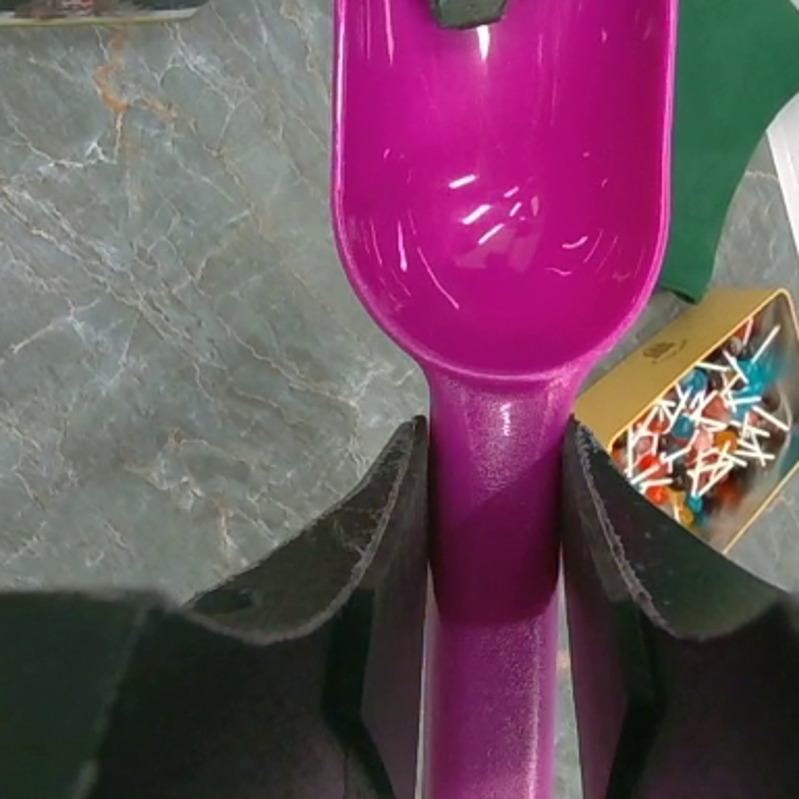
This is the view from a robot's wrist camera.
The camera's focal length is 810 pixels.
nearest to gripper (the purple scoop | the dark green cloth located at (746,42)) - the purple scoop
